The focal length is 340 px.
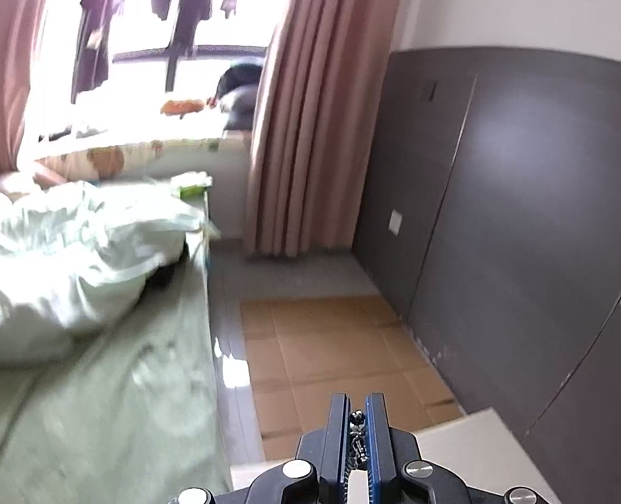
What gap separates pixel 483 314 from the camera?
93.5 centimetres

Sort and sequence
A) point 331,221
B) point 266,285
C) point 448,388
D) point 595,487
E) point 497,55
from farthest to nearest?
point 331,221, point 266,285, point 448,388, point 497,55, point 595,487

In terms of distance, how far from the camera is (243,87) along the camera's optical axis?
1604 millimetres

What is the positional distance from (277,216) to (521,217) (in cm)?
112.3

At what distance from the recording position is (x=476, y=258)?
0.982 metres

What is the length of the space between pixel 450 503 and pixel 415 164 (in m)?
1.396

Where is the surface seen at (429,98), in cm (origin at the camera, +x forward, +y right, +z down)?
(121.9, 45.2, -65.0)

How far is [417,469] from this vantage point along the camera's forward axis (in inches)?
2.60

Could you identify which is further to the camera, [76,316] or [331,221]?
[331,221]

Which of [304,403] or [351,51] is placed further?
[351,51]

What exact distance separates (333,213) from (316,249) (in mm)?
302

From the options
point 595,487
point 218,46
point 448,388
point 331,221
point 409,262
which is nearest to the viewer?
point 595,487

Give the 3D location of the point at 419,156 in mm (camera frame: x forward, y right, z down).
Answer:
(1298, 429, -405)

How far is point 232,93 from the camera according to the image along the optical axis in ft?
5.243

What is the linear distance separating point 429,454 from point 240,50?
8.391 feet

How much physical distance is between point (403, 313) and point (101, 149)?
1645mm

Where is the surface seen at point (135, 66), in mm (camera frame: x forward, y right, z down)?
(1949, -1300, -1407)

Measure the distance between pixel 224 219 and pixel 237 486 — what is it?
150.1 cm

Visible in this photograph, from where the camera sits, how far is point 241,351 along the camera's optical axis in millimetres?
1165

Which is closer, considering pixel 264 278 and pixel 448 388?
pixel 448 388

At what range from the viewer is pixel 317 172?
159.5 cm

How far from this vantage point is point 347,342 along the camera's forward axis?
4.140ft

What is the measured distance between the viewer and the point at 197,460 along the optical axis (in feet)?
1.176
